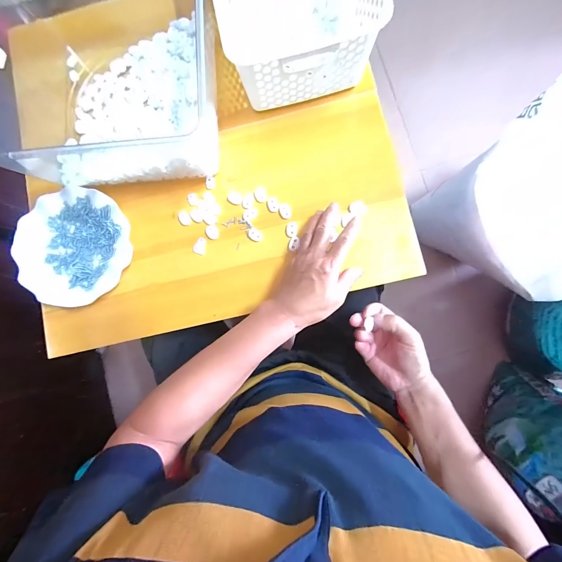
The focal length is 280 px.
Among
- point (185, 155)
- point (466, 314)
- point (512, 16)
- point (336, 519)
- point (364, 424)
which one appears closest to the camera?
point (336, 519)

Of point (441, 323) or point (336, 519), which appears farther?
point (441, 323)

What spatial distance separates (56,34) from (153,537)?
27.52 inches

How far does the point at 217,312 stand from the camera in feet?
1.42

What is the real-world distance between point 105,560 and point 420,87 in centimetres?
161.6

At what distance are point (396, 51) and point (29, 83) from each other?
1329 mm

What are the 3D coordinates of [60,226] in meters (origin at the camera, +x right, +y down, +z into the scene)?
(-0.355, -0.087, 0.453)

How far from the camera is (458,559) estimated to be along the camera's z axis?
0.18 metres

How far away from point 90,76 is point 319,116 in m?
0.39

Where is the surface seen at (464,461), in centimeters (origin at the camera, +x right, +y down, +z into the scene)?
(21.9, 21.6, 33.5)

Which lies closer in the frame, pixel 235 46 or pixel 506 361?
pixel 235 46

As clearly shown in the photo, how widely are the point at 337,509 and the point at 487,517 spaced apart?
0.735ft

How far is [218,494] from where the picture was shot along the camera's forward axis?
223 mm

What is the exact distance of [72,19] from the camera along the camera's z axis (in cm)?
46.7

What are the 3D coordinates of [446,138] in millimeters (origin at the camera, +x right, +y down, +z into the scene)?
(704, -607, 1196)

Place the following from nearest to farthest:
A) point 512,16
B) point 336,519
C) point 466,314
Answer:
point 336,519 < point 466,314 < point 512,16

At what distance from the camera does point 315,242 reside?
37.2 centimetres

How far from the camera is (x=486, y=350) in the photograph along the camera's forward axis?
2.815 feet

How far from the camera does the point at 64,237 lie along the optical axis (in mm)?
451

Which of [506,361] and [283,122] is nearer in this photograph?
[283,122]

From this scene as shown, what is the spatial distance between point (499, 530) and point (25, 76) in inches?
36.79

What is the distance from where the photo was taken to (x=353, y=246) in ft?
1.46

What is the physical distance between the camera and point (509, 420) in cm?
68.7
